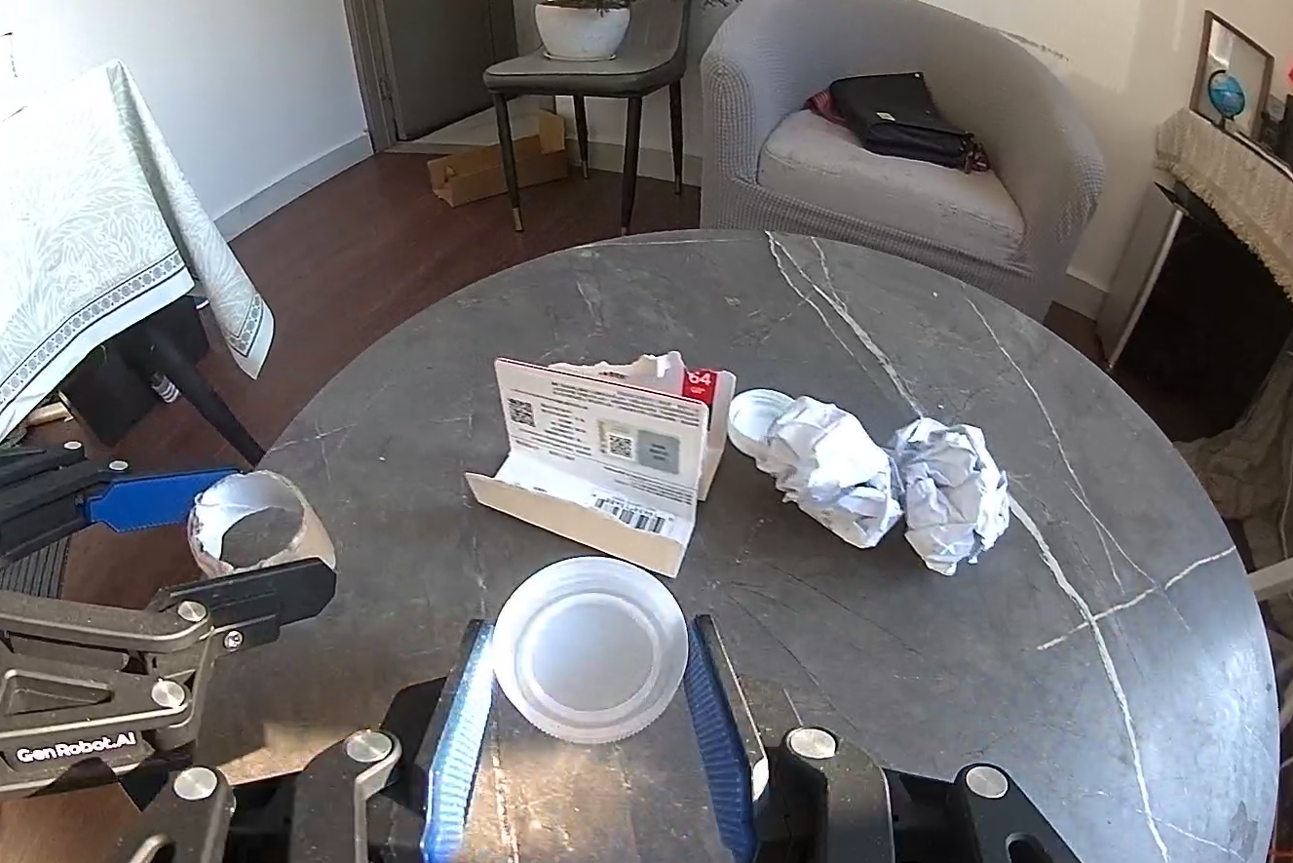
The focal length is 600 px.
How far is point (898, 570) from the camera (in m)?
0.186
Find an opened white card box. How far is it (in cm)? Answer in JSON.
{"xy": [606, 458], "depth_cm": 20.2}
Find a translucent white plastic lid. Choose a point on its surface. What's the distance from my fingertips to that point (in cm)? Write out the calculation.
Where the fingertips would meet: at (593, 641), depth ≈ 12.9 cm
Translucent white plastic lid: at (587, 658), depth ≈ 11.5 cm
Ahead = object depth - fingertip depth = 11.5 - 12.9 = -1.4 cm
Right of the fingertips ≈ -0.1 cm
Down from the fingertips ≈ 0.0 cm
Total distance = √(ahead² + right² + down²) = √((-1.4)² + (-0.1)² + 0.0²) = 1.4 cm
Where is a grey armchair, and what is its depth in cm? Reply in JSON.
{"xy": [875, 191], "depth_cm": 81.3}
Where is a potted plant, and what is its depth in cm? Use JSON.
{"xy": [591, 19], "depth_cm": 103.9}
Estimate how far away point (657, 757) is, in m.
0.153
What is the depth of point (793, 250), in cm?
32.7
